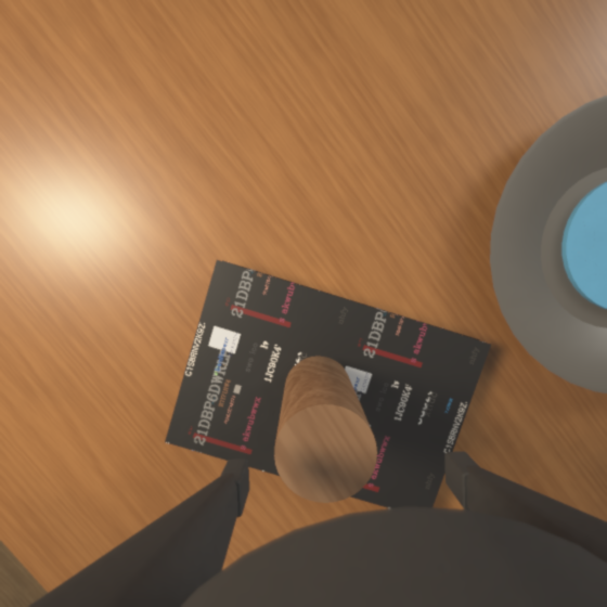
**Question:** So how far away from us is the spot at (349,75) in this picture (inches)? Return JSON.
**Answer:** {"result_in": 9.1}

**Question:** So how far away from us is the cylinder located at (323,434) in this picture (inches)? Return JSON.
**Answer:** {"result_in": 5.8}

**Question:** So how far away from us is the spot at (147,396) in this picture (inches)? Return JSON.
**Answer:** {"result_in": 9.8}

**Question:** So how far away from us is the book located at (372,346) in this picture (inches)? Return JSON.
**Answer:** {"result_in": 9.0}

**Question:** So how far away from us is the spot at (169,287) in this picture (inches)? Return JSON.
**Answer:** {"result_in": 9.5}

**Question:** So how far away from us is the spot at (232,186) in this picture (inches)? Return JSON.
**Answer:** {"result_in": 9.3}

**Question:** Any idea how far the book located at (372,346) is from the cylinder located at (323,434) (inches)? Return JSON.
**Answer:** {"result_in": 3.6}

